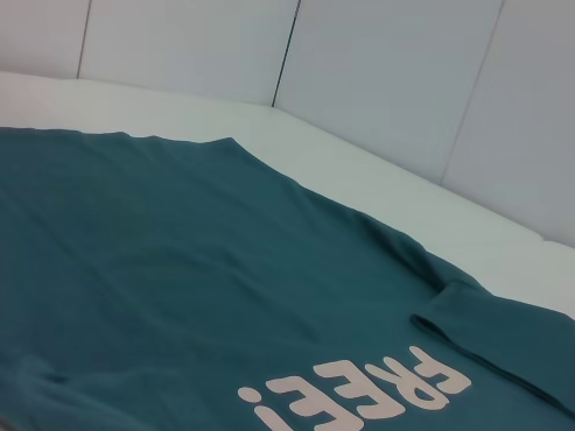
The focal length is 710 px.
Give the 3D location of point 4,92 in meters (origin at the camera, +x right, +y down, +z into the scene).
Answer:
(-0.341, -0.148, 0.855)

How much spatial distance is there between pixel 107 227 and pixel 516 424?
1.057 ft

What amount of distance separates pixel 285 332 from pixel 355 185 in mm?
477

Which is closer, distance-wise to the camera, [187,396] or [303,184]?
[187,396]

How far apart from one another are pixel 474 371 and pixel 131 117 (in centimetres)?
59.5

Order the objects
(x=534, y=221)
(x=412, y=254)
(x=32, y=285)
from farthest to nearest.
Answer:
(x=534, y=221), (x=412, y=254), (x=32, y=285)

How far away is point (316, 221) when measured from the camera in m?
0.714

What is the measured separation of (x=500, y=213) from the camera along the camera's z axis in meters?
1.003

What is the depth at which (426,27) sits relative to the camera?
1089mm

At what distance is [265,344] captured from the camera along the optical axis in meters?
0.441

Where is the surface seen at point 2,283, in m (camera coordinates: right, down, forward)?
(-0.171, 0.041, 0.425)

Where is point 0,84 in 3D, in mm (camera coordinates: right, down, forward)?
(-359, -164, 889)

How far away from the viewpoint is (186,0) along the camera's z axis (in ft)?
3.669

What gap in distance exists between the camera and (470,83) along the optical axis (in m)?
1.037

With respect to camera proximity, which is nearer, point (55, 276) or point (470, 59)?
point (55, 276)

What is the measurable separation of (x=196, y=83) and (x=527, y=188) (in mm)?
556

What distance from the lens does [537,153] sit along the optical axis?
967 millimetres

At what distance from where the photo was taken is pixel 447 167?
3.498ft

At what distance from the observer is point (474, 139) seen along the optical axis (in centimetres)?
103.4

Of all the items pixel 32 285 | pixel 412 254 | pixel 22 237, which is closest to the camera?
pixel 32 285

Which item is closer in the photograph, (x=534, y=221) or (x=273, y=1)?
(x=534, y=221)

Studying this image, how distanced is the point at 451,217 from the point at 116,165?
1.418 ft

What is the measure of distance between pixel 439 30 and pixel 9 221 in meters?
0.758
